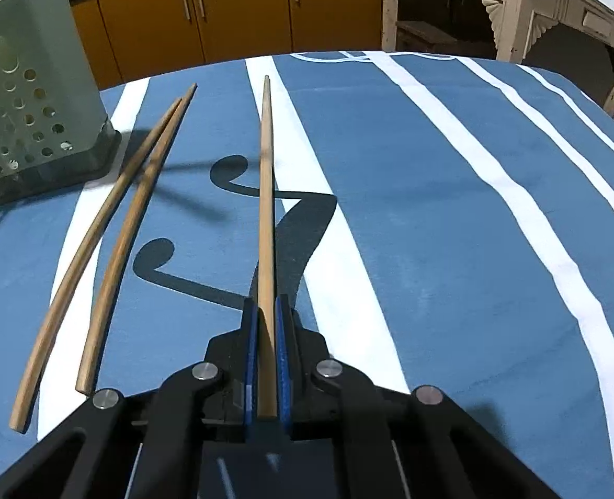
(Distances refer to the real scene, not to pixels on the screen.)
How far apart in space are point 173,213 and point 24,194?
14.4 centimetres

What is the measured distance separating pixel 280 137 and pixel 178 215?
88mm

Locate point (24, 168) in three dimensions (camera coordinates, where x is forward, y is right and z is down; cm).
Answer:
(15.9, -20.0, -5.5)

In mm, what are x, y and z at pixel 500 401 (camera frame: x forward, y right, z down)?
(106, 83, 64)

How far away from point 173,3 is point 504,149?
127.5cm

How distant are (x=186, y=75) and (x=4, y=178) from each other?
0.203 meters

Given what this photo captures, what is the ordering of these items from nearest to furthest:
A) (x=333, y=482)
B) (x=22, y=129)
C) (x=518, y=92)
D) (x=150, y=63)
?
(x=333, y=482) → (x=22, y=129) → (x=518, y=92) → (x=150, y=63)

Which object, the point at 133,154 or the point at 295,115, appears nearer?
the point at 133,154

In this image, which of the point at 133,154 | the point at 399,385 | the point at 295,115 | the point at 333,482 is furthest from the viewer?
the point at 295,115

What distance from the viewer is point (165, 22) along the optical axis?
3.091ft

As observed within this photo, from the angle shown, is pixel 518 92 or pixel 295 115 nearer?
pixel 295 115

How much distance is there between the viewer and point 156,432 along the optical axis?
0.176ft

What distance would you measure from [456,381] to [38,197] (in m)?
0.280

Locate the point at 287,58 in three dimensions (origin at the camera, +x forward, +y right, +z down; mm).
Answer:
(293, -16, -197)

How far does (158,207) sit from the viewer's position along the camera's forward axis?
0.552ft

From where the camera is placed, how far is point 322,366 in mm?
82

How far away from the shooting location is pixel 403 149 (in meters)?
0.201

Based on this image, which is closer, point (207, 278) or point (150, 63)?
point (207, 278)

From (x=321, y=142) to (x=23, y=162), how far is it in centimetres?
21.4

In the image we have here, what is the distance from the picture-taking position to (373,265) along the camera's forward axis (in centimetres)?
14.7

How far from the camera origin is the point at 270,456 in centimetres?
9.8

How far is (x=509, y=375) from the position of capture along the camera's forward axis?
0.370 ft

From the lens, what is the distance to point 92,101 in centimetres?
16.8
